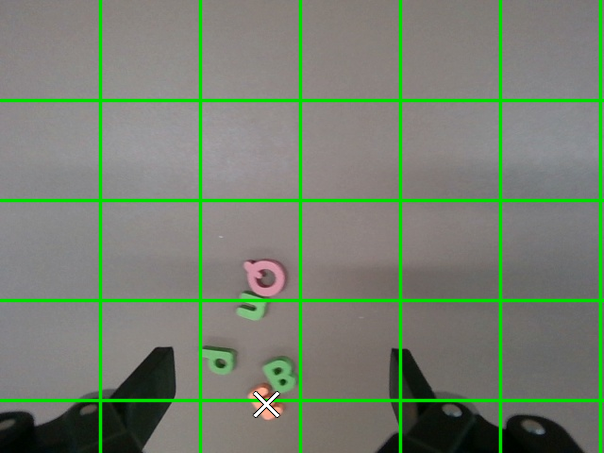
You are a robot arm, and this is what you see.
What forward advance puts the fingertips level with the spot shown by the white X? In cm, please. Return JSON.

{"estimate_cm": 17.1}

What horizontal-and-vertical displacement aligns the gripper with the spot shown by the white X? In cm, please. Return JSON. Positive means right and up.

{"right_cm": -2.6, "up_cm": -11.8}

